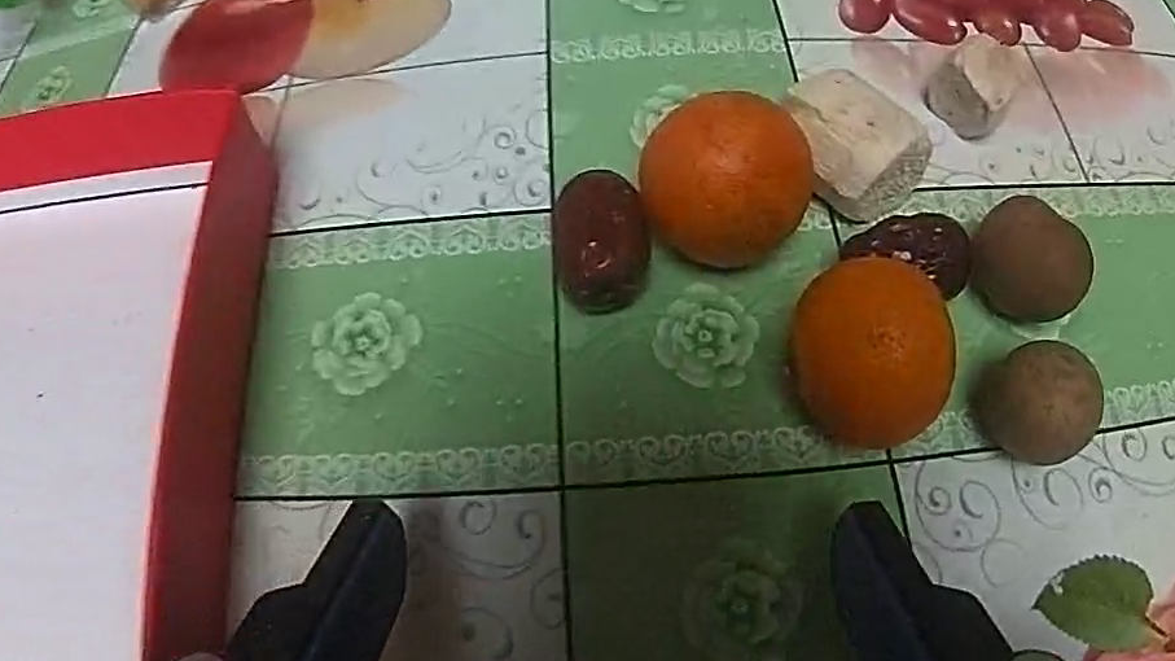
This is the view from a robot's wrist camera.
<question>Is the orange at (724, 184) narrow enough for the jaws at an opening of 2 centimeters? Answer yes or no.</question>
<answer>No</answer>
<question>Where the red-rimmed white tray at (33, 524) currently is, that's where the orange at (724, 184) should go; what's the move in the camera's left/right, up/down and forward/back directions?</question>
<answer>Left: 13.5 centimeters, down: 6.4 centimeters and back: 1.1 centimeters</answer>
